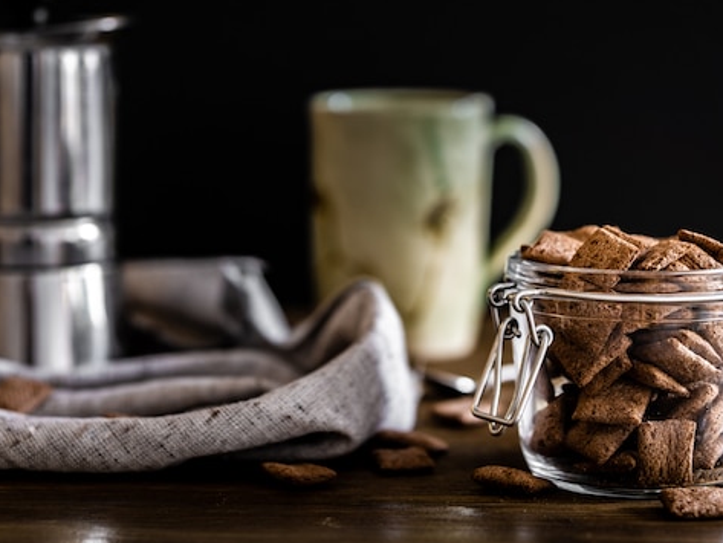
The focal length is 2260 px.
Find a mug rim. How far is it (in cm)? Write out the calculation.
Pixel: (396, 97)
Edge pixels: (311, 100), (491, 97)
Size in pixels = √((491 - 311)² + (100 - 97)²) = 180 px
Physical size ≈ 8.6 cm
Distance from the camera = focal length × physical size / size in pixels = 2260 × 8.6 / 180 = 108.0 cm
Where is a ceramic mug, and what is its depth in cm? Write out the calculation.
Pixel: (422, 202)
Edge pixels: (385, 89), (465, 355)
Size in pixels = √((465 - 385)² + (355 - 89)²) = 278 px
Physical size ≈ 12.7 cm
Distance from the camera = focal length × physical size / size in pixels = 2260 × 12.7 / 278 = 103.2 cm
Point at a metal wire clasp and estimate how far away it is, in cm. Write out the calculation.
Pixel: (521, 355)
Edge pixels: (497, 435), (520, 289)
Size in pixels = √((520 - 497)² + (435 - 289)²) = 148 px
Physical size ≈ 5.1 cm
Distance from the camera = focal length × physical size / size in pixels = 2260 × 5.1 / 148 = 77.9 cm
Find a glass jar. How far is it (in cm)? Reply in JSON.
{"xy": [632, 372], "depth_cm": 75.1}
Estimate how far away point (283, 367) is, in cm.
94.0
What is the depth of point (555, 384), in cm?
77.0
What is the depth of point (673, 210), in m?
1.120
